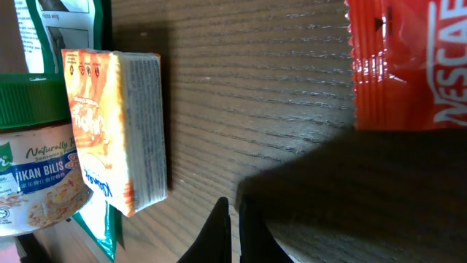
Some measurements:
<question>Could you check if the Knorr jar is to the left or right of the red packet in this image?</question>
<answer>Left</answer>
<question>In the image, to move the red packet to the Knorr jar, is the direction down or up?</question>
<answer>Down</answer>
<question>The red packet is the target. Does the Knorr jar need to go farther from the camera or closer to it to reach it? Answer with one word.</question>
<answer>Closer</answer>
